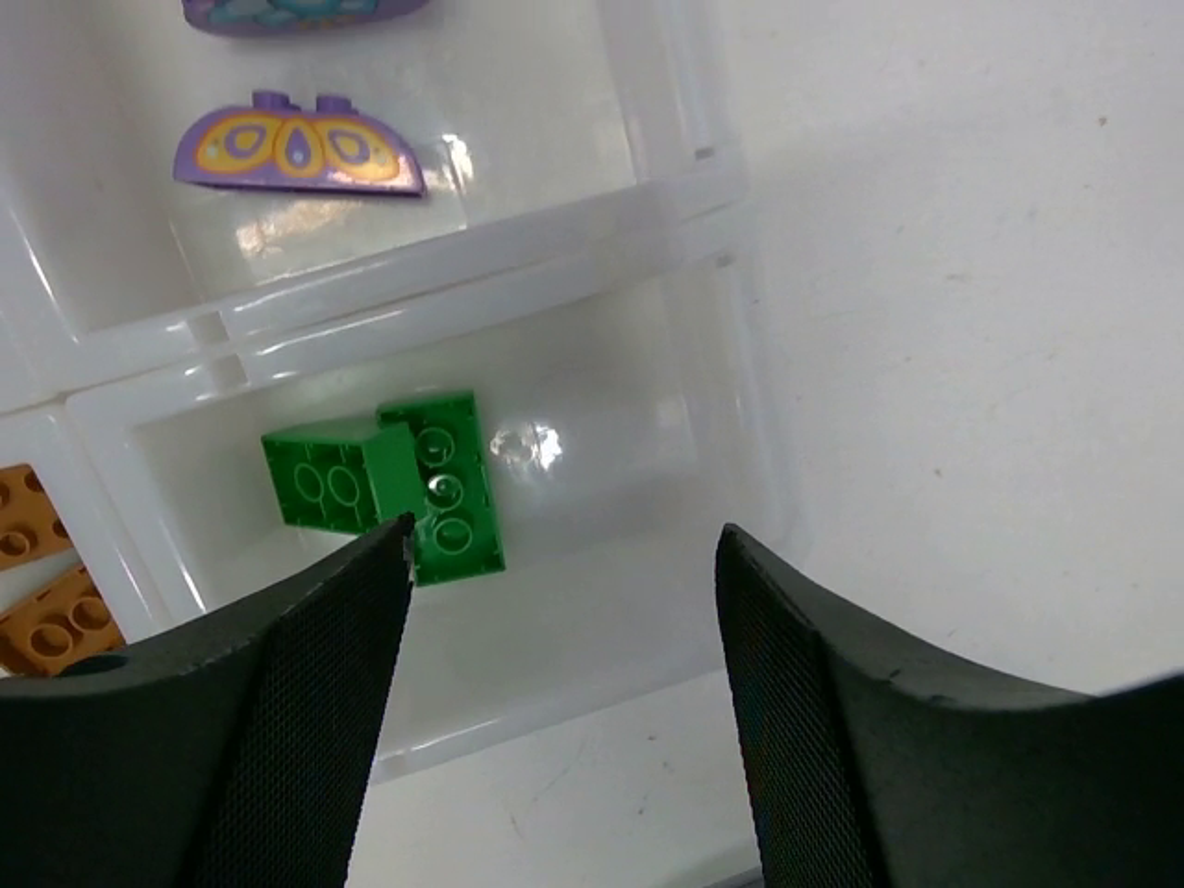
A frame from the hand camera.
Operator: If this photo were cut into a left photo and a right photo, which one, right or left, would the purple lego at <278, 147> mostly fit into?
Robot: left
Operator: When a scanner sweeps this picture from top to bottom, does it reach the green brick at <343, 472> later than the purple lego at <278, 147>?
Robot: yes
